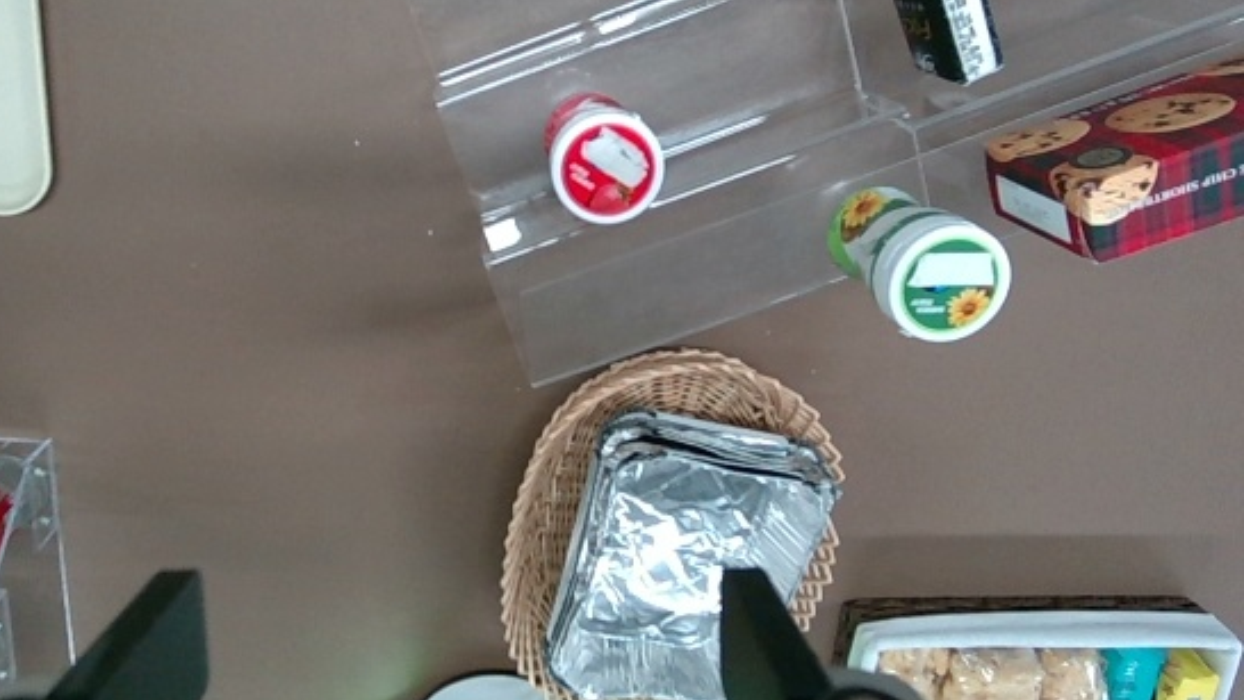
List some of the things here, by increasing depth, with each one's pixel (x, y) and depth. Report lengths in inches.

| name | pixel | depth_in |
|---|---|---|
| white round container | [937, 274] | 14.9 |
| white round container | [607, 165] | 16.4 |

